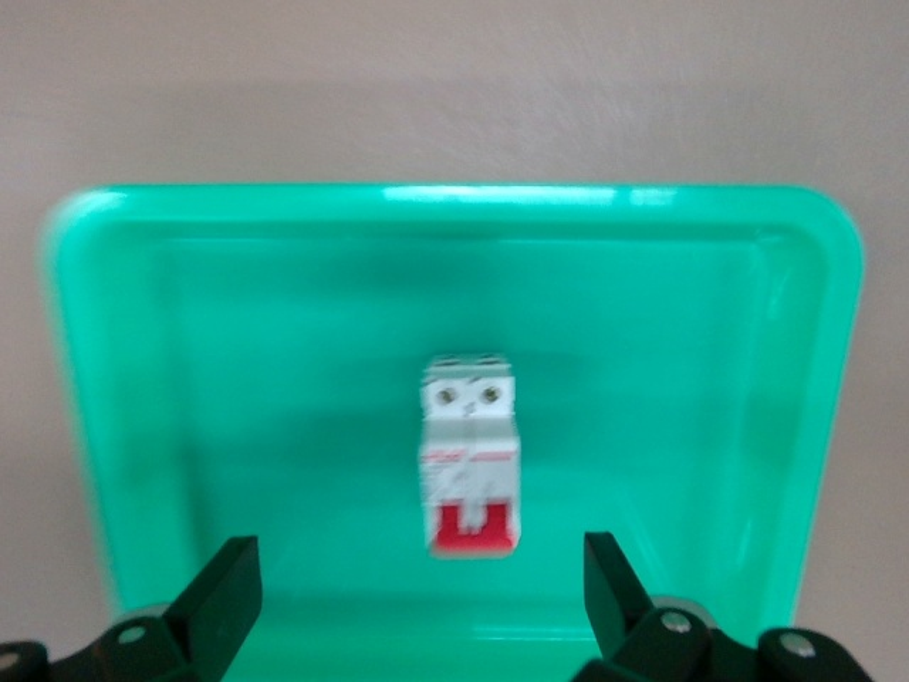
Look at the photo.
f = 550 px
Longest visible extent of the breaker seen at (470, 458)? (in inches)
About 3.3 in, I think.

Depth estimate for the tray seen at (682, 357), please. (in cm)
The camera is 26.3 cm from the tray seen at (682, 357).

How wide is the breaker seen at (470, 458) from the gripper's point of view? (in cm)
Probably around 3.8 cm.

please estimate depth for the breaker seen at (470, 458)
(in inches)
The camera is 8.3 in from the breaker seen at (470, 458).

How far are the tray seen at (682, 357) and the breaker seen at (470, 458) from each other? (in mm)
The distance is about 121 mm.

